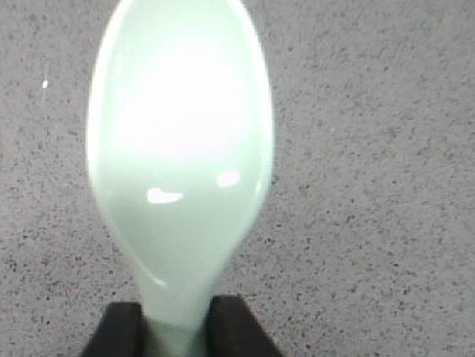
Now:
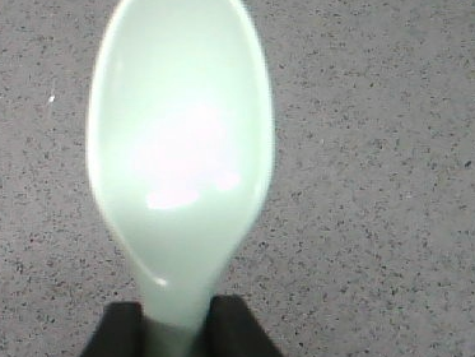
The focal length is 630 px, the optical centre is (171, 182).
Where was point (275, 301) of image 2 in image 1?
[281, 301]
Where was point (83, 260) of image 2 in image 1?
[79, 258]
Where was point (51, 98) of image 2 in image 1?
[44, 84]
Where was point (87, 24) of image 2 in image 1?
[82, 2]
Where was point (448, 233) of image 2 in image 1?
[465, 229]
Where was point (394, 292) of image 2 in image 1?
[406, 292]
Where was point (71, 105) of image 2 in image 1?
[66, 91]
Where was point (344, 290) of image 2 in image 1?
[354, 289]
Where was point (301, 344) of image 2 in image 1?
[308, 347]
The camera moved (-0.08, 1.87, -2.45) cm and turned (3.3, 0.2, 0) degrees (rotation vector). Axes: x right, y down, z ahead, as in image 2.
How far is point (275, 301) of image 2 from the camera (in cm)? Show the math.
Match in image 1: (281, 301)
Lens distortion: small
Corrected for the turn = (281, 301) rotated by (-3.3, -0.2, 0) degrees = (280, 339)
Shift in y = 339 - 301 = 38 px
Pixels from centre = 339 - 182 = 157 px
Depth = (focal length × move down - pixels from centre × move ahead) / shift = (630 × 1.87 - 157 × (-2.45)) / 38 = (1178.1 - (-384.65)) / 38 = 1562.75 / 38 = 41.1 cm
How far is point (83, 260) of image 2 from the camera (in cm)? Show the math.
Match in image 1: (79, 258)
Lens distortion: small
Corrected for the turn = (79, 258) rotated by (-3.3, -0.2, 0) degrees = (76, 295)
Shift in y = 295 - 260 = 35 px
Pixels from centre = 295 - 182 = 113 px
Depth = (focal length × move down - pixels from centre × move ahead) / shift = (630 × 1.87 - 113 × (-2.45)) / 35 = (1178.1 - (-276.85)) / 35 = 1454.95 / 35 = 41.6 cm
